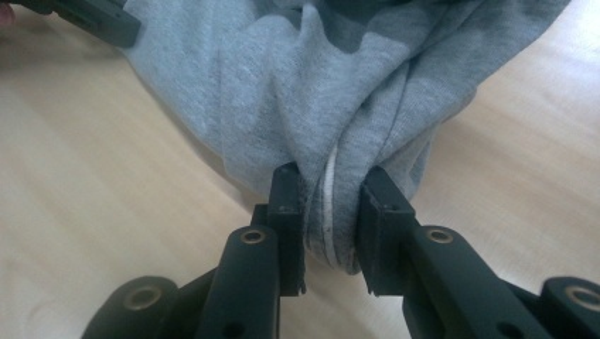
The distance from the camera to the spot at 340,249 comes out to 93 millimetres.
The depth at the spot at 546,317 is 57 millimetres.
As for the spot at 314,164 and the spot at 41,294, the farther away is the spot at 41,294.
